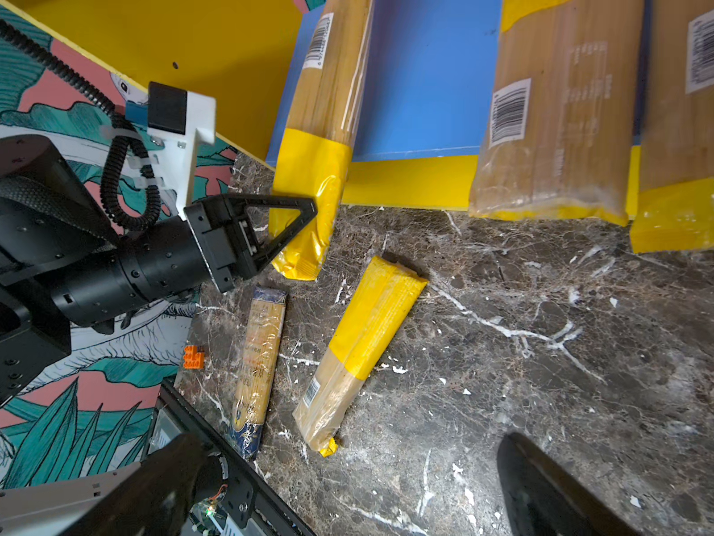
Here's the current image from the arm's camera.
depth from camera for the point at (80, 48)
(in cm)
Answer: 25.4 centimetres.
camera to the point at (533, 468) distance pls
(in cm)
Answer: 7.8 centimetres.
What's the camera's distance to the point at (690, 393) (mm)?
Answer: 252 millimetres.
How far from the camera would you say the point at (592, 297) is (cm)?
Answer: 30.0 centimetres.
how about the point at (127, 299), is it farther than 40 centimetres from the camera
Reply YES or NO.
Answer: NO.
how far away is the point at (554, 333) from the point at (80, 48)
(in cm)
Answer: 50.2 centimetres.
